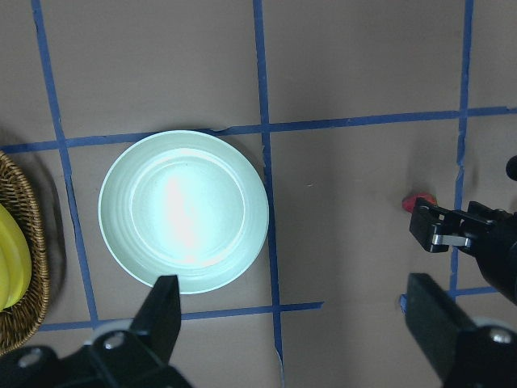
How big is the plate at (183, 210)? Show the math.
Real span: about 19.7 cm
Edges: (98, 212), (267, 212)
Span in the image = 267 - 98 = 169 px
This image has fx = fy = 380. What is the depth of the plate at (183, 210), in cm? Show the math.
Distance from the camera = focal length * real span / span in the image = 380 * 19.7 / 169 = 44.3 cm
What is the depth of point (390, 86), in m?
0.442
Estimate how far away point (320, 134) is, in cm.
45.1
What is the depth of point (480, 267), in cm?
33.0
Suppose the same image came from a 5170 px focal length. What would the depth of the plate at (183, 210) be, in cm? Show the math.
Distance from the camera = focal length * real span / span in the image = 5170 * 19.7 / 169 = 602.7 cm
